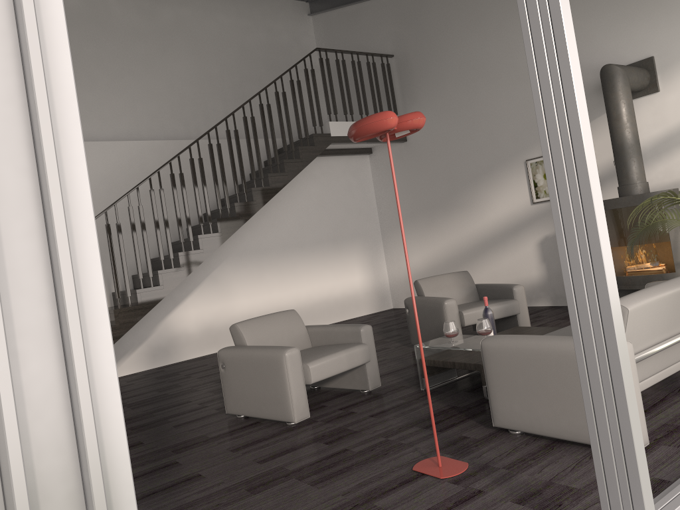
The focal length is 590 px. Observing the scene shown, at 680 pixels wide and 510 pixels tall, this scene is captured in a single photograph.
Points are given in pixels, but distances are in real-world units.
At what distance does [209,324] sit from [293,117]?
14.0ft

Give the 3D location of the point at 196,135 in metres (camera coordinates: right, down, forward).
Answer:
(-2.31, -1.55, 9.44)

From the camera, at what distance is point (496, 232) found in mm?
8199

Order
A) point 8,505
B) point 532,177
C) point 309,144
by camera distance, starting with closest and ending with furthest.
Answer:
1. point 8,505
2. point 532,177
3. point 309,144

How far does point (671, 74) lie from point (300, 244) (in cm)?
540

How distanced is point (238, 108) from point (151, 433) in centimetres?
447

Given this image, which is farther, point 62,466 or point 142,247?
point 142,247

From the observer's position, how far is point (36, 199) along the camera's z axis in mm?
914

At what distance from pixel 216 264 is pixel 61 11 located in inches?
295

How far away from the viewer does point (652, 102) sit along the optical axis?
6353mm

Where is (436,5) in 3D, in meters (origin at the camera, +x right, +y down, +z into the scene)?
(1.42, -3.32, 8.62)

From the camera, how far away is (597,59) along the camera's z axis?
6788mm

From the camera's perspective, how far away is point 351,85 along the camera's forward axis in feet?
34.0

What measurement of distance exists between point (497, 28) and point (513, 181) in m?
2.05

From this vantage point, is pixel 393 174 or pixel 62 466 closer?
pixel 62 466

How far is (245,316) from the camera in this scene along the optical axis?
849 centimetres

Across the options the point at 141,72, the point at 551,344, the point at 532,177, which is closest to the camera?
the point at 551,344

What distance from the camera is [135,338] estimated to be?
297 inches

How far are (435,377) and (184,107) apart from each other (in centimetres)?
657

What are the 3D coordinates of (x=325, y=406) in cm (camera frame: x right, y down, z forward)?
(-11, 132, 448)

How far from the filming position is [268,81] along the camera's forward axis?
1036 cm

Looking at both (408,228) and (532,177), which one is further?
(408,228)

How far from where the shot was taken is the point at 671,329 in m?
3.15
